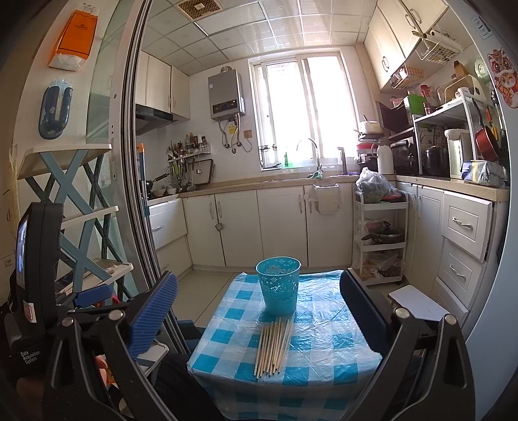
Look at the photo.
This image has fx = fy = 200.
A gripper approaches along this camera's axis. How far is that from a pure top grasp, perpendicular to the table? About 81 degrees.
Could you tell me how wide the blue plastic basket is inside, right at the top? About 4.8 inches.
